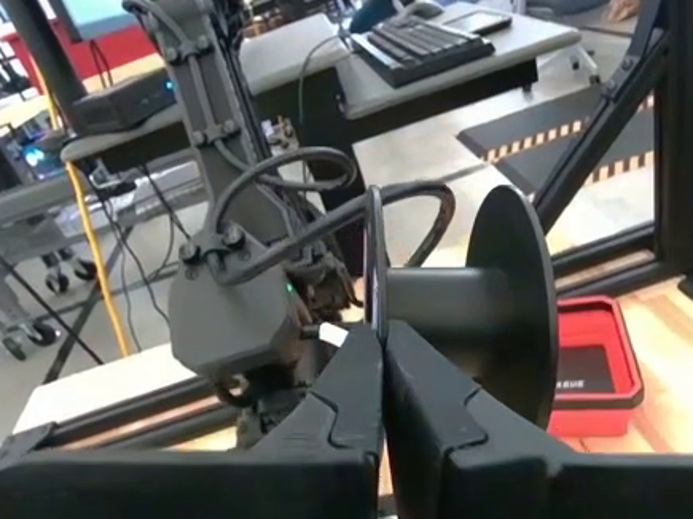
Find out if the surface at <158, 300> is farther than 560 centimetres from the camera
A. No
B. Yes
A
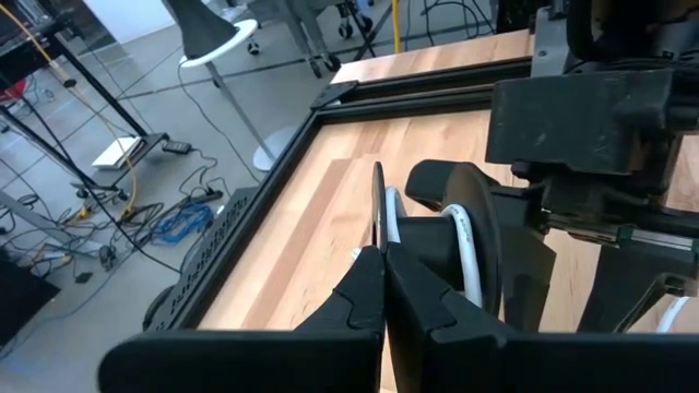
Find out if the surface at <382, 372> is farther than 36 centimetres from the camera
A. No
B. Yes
A
